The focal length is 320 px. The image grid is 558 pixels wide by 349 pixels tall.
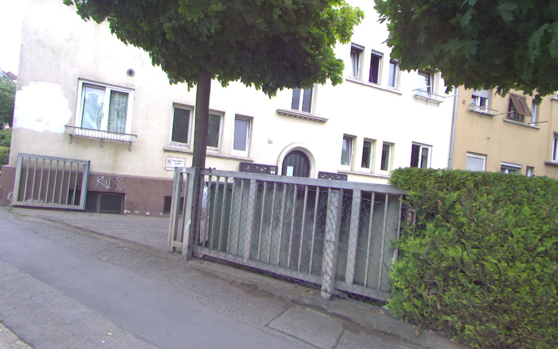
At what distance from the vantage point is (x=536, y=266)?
2429 millimetres

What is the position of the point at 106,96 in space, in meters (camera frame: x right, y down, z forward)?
(-4.19, -1.81, 7.91)

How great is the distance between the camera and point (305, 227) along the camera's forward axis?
3669mm

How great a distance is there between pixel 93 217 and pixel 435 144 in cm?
1171

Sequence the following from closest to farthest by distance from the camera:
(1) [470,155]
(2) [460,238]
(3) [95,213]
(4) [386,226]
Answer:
(2) [460,238], (4) [386,226], (3) [95,213], (1) [470,155]

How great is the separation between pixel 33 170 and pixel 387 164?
1069cm

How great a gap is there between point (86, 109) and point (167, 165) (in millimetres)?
2237

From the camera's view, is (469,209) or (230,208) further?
(230,208)

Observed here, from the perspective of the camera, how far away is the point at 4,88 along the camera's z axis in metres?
57.6

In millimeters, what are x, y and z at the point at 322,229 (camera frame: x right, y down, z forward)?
(488, 599, 3664)

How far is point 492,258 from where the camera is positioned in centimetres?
256

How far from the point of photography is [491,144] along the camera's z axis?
45.5 feet

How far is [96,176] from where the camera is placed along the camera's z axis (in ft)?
25.4

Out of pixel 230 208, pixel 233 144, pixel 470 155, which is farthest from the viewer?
pixel 470 155

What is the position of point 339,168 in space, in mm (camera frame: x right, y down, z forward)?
(2029, -184, 10803)

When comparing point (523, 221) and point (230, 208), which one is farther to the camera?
point (230, 208)

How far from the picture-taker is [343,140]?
10806mm

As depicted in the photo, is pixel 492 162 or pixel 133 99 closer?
pixel 133 99

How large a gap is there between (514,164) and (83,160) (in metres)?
16.5

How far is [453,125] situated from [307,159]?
6754mm

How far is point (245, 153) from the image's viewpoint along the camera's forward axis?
9.58 m

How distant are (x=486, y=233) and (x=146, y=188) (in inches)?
297

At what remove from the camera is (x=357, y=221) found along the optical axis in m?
3.35
